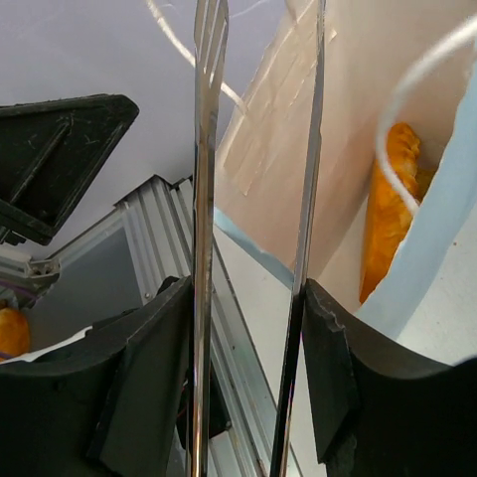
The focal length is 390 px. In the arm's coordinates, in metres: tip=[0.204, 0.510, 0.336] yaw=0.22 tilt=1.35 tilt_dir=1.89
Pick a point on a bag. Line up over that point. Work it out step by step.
Bag: pixel (376, 37)
Where the gripper would land: (387, 376)
Gap right in the image ≈ 0.057 m (measured parallel to the ground, though from here the point appears left of the landing spot)
Gap up in the image ≈ 0.228 m
Image right, in the arm's axes = (cos(yaw), sin(yaw)) = (cos(0.22), sin(0.22)) = (0.976, 0.218)
Image up, in the arm's axes = (-sin(yaw), cos(yaw)) = (-0.218, 0.976)
Move = gap right · image right + gap up · image up = 0.057 · (0.976, 0.218) + 0.228 · (-0.218, 0.976) = (0.006, 0.235) m
Target = tip + move = (0.204, 0.510) + (0.006, 0.235) = (0.210, 0.745) m
Distance to move = √(0.006² + 0.235²) = 0.235 m
Lined up before moving (within 0.02 m)? 0.235 ≥ 0.02, so no
